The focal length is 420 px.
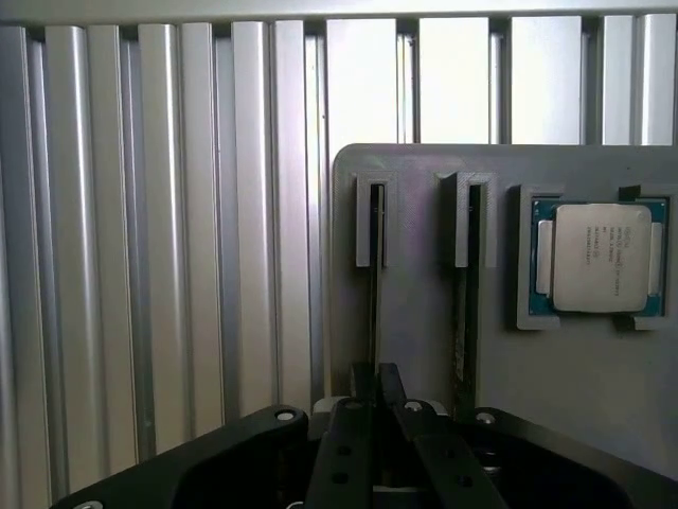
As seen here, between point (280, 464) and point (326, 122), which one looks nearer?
point (280, 464)

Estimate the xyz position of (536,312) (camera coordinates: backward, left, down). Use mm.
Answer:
(-166, -79, 21)

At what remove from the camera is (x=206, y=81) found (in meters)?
0.180

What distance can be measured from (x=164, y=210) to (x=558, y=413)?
0.192m

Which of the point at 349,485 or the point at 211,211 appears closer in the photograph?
the point at 349,485

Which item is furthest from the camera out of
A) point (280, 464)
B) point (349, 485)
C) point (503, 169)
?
point (503, 169)

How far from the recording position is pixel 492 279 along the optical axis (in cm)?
17.5

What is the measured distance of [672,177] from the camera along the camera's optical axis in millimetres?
173

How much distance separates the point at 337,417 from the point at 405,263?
8.4cm

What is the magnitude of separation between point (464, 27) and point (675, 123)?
10.2 cm

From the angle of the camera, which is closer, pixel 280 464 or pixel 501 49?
pixel 280 464

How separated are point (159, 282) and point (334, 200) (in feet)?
0.279

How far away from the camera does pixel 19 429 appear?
0.611ft

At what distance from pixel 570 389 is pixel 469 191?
3.88 inches

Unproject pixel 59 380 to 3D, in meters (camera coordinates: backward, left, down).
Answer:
(-0.187, 0.126, 0.055)

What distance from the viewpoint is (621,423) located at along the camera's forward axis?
0.178 meters

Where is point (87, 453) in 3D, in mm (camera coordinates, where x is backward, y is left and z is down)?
(-186, 113, 87)

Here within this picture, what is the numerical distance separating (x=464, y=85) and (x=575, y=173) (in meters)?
0.060

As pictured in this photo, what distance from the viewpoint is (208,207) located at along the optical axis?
0.182 m

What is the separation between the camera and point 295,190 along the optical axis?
0.596 ft

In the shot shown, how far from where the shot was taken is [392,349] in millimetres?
177

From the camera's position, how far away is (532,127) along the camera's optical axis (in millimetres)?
179

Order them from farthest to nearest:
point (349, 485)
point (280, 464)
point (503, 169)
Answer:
1. point (503, 169)
2. point (280, 464)
3. point (349, 485)
